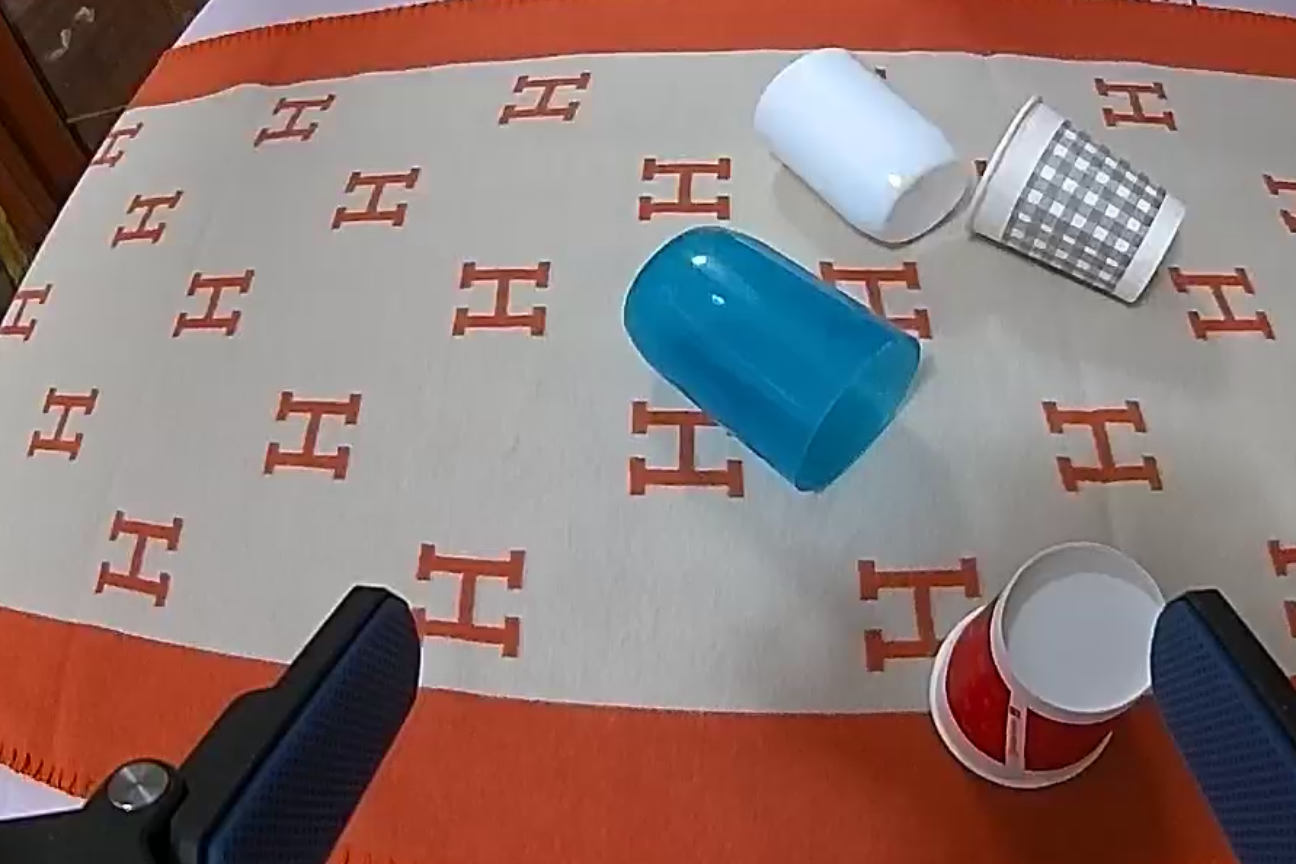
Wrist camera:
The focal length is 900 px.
> In standard image coordinates, where y grows downward, which of the red paper cup at (x=1033, y=684) or the grey checked paper cup at (x=1056, y=198) has the smaller y value?
The grey checked paper cup
> Claim one: the grey checked paper cup at (x=1056, y=198) sits left of the white cup at (x=831, y=120). Claim two: the grey checked paper cup at (x=1056, y=198) sits right of the white cup at (x=831, y=120). Which claim is true, the second claim or the first claim?
The second claim
> A lid slides in horizontally and hides the grey checked paper cup at (x=1056, y=198) only after hiding the white cup at (x=831, y=120). From which side of the image does it enter: left or right?
Left
> If the lens is focused on the red paper cup at (x=1033, y=684), should I tell the photographer to turn the focus farther or nearer to sharpen the white cup at (x=831, y=120)?
Farther
> Sorting items by how far they are from the camera, closest first, does the white cup at (x=831, y=120) come after the red paper cup at (x=1033, y=684)?
Yes
